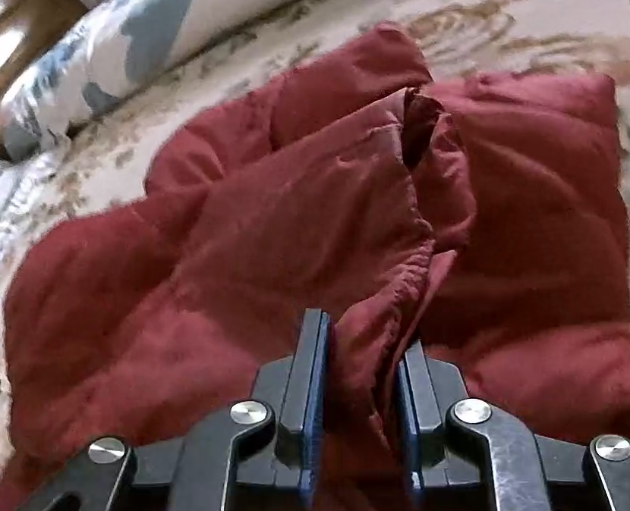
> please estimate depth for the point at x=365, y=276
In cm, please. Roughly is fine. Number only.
15
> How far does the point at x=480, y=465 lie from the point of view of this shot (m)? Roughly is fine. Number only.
0.07
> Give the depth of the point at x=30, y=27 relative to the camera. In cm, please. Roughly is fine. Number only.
120
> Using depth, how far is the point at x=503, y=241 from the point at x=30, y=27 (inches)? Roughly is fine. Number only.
64
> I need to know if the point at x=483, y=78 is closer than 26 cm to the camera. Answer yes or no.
yes
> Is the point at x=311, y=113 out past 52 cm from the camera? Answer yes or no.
no
